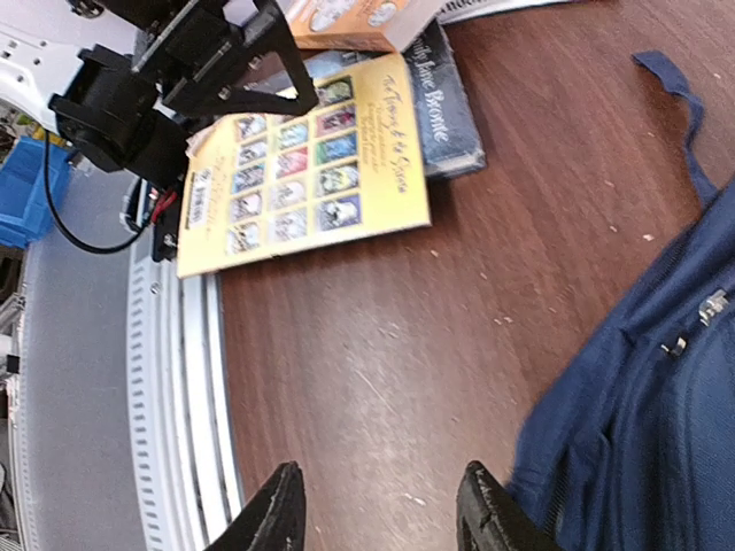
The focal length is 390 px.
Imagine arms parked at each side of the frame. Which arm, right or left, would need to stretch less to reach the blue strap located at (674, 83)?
right

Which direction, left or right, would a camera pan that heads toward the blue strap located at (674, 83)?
right

